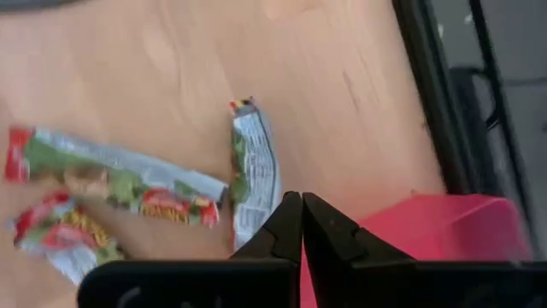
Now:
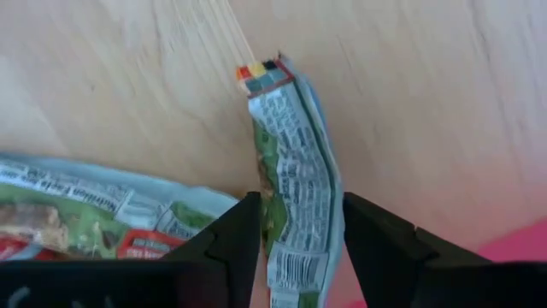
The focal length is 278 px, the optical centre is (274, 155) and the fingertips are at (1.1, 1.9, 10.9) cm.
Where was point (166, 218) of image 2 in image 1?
[171, 186]
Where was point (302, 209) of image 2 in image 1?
[257, 182]
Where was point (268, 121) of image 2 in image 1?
[243, 130]
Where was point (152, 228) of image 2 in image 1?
[164, 188]
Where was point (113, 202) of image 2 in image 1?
[140, 173]
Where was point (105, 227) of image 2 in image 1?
[135, 185]
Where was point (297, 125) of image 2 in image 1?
[258, 133]
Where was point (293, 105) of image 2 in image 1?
[256, 123]
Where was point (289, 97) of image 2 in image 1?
[254, 118]
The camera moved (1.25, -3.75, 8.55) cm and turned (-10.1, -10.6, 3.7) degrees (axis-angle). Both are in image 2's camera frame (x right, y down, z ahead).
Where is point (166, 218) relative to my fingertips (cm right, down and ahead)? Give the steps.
Match in image 1: (171, 186)
Lens distortion: small
Corrected for the turn = (171, 186) rotated by (10.1, 10.6, -3.7) degrees = (227, 141)
Disparity in y = 141 - 218 = -77 px
Pixels from centre = 141 - 155 = -14 px
Depth = (focal length × move down - pixels from centre × move ahead) / disparity = (278 × (-3.75) - (-14) × 8.55) / (-77) = (-1042.5 - (-119.7)) / (-77) = -922.8 / (-77) = 12.0 cm
Right of the camera = (x - centre x) × depth / focal length = (166 - 274) × 12.0 / 278 = -4.7 cm
Down from the camera = (y - centre y) × depth / focal length = (218 - 155) × 12.0 / 278 = 2.7 cm
From the fingertips = (right, down, depth) - fingertips = (-4.7, 2.7, 12.0) - (1.1, 1.9, 10.9) = (-5.8, 0.8, 1.1) cm
Between the fingers? no
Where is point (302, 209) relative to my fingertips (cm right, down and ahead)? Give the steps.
Match in image 1: (257, 182)
Lens distortion: small
Corrected for the turn = (257, 182) rotated by (10.1, 10.6, -3.7) degrees = (309, 132)
Disparity in y = 132 - 209 = -77 px
Pixels from centre = 132 - 155 = -23 px
Depth = (focal length × move down - pixels from centre × move ahead) / disparity = (278 × (-3.75) - (-23) × 8.55) / (-77) = (-1042.5 - (-196.65)) / (-77) = -845.85 / (-77) = 11.0 cm
Right of the camera = (x - centre x) × depth / focal length = (302 - 274) × 11.0 / 278 = 1.1 cm
Down from the camera = (y - centre y) × depth / focal length = (209 - 155) × 11.0 / 278 = 2.1 cm
From the fingertips = (right, down, depth) - fingertips = (1.1, 2.1, 11.0) - (1.1, 1.9, 10.9) = (0.0, 0.2, 0.1) cm
Between the fingers? yes
